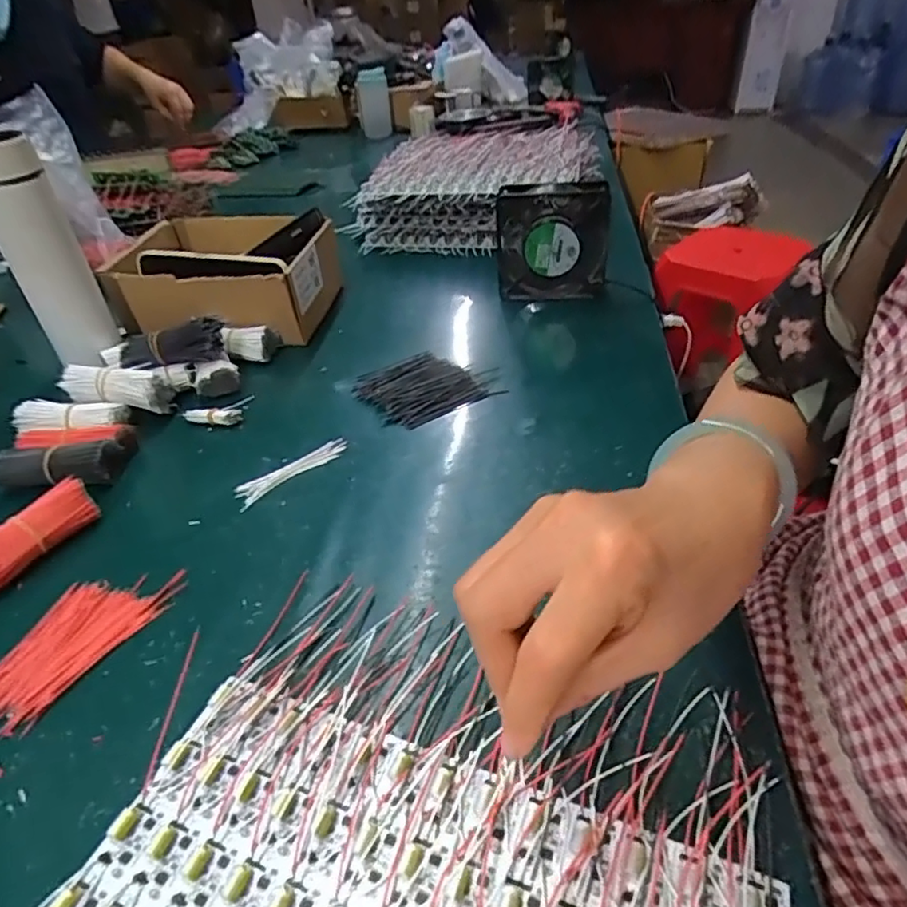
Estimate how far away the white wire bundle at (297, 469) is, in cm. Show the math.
Edges: (239, 499), (345, 440)
Actual span ≈ 9.9 cm
Span in the image = √((345 − 239)² + (499 − 440)²) = 121 px
Focal length ≈ 610 px
Distance = focal length × actual span / span in the image = 610 × 9.9 / 121 = 49.9 cm
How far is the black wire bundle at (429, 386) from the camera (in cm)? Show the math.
Edges: (352, 387), (506, 391)
Actual span ≈ 14.6 cm
Span in the image = √((506 − 352)² + (391 − 387)²) = 154 px
Distance = focal length × actual span / span in the image = 610 × 14.6 / 154 = 57.8 cm
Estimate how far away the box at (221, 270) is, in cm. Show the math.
Edges: (104, 289), (342, 276)
Actual span ≈ 27.6 cm
Span in the image = √((342 − 104)² + (289 − 276)²) = 238 px
Distance = focal length × actual span / span in the image = 610 × 27.6 / 238 = 70.7 cm
